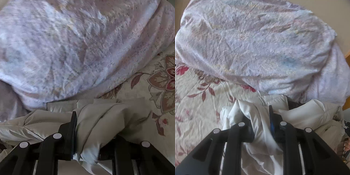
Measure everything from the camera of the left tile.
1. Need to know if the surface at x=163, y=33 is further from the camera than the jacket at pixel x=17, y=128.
Yes.
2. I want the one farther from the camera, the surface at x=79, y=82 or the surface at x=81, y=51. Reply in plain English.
the surface at x=79, y=82
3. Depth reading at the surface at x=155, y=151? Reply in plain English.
The surface at x=155, y=151 sits about 2.2 inches away.
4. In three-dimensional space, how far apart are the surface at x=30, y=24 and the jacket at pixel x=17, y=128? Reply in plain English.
My estimate is 6.3 inches.
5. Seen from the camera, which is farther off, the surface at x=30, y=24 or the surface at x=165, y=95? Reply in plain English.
The surface at x=165, y=95.
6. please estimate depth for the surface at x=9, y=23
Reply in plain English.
About 5.2 inches.
